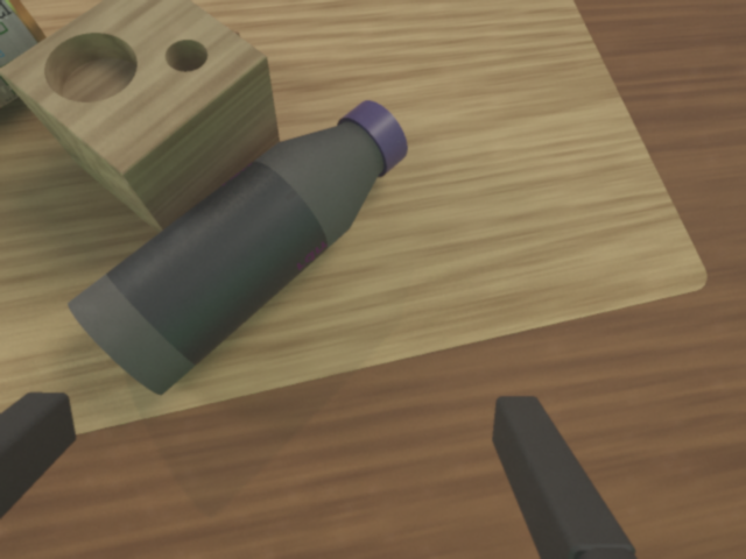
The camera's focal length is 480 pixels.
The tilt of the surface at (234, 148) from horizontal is 90°.
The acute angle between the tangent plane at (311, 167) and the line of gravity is 82°.
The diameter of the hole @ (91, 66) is 3 centimeters.
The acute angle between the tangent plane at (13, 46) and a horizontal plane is 81°.
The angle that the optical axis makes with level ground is 70°.
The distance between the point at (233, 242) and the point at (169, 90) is 6 centimeters.
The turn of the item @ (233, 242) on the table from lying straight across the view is 46°.
